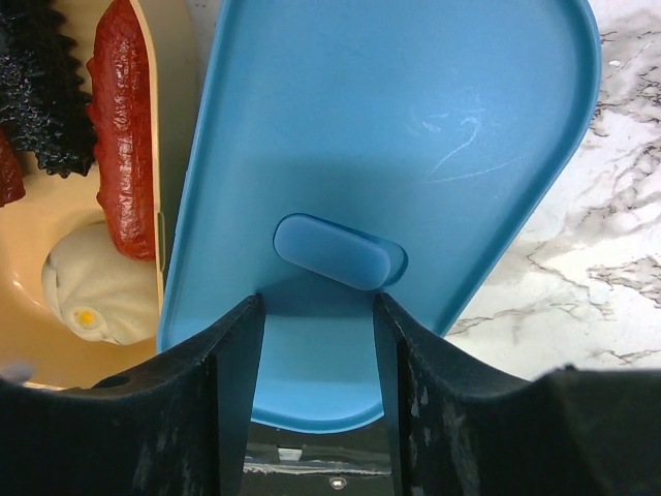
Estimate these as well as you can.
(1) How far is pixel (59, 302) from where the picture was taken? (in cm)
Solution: 16.5 cm
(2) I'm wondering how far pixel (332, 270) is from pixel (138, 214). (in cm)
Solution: 7.4 cm
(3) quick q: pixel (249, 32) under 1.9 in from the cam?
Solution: No
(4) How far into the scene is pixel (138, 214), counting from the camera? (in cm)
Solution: 14.7 cm
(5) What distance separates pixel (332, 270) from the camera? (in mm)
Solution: 136 mm
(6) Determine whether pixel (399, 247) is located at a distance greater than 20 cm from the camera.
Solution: No
